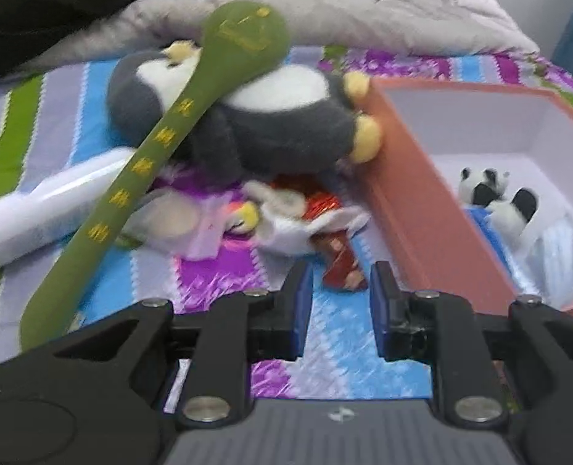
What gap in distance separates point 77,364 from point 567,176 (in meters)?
0.673

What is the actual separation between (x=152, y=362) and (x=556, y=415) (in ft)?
0.232

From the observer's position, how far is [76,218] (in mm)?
419

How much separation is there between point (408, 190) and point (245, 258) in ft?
0.566

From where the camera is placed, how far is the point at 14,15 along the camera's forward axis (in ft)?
1.641

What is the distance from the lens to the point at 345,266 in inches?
17.19

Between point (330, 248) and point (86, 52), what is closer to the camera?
point (330, 248)

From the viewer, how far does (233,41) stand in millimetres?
467

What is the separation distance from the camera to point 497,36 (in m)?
0.896

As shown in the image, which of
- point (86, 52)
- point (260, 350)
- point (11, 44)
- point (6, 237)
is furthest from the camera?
point (86, 52)

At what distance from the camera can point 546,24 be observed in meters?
2.037

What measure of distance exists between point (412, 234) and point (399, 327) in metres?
0.352

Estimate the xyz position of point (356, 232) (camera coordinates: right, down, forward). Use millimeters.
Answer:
(76, 1, 497)

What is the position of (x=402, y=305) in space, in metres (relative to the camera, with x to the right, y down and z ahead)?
(0.028, 0.018, 0.109)

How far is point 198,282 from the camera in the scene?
423mm

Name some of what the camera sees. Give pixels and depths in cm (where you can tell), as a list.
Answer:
- grey penguin plush (283,123): 46.3 cm
- small panda plush (493,197)
- orange box (425,203): 41.4 cm
- striped bed sheet (36,123): 52.8 cm
- face mask (567,253): 43.2 cm
- long green plush (147,172): 41.2 cm

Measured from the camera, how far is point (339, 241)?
1.474 feet

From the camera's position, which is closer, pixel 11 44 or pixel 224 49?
pixel 224 49
